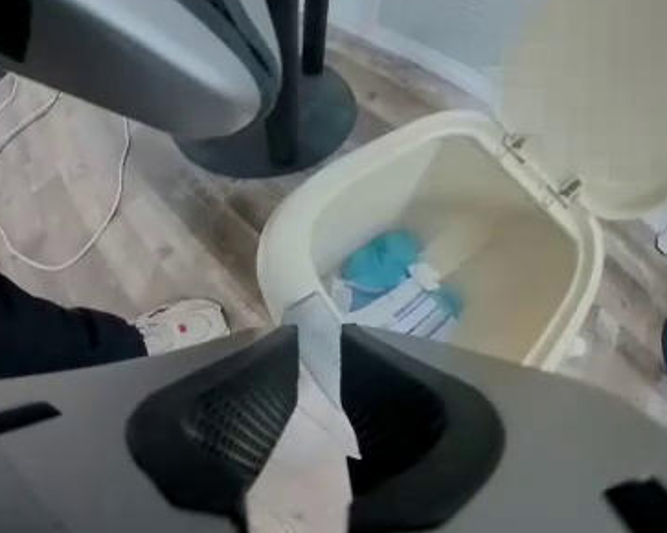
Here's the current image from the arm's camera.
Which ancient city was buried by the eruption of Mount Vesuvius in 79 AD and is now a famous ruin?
Pompeii was buried by the eruption of Mount Vesuvius in 79 AD.
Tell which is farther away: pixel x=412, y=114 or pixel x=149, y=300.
Pixel x=412, y=114.
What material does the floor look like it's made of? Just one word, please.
Wood
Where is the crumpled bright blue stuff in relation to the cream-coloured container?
The crumpled bright blue stuff is inside the cream-coloured container, at the bottom.
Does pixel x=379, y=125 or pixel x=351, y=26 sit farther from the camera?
Pixel x=351, y=26.
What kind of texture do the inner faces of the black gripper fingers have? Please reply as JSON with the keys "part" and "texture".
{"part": "black gripper fingers", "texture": "ridged grid"}
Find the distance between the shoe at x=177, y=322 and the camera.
52.2 centimeters.
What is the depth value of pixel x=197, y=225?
61.9 centimeters.
